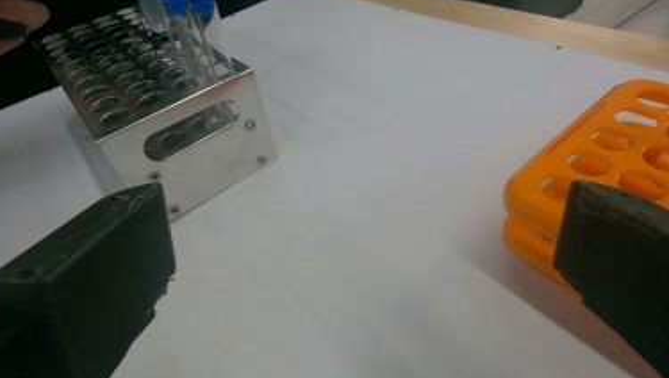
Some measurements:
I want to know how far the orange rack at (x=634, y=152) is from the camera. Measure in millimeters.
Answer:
It's about 178 mm away.
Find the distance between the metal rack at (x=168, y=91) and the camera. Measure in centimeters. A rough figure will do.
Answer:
Approximately 24 cm.
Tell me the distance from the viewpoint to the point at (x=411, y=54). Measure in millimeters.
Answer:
It's roughly 384 mm from the lens.
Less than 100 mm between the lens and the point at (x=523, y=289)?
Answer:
No.
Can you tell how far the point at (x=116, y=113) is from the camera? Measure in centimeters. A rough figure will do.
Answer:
It's about 23 cm away.
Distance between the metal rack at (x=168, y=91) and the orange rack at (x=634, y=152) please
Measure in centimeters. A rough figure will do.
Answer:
My estimate is 25 cm.
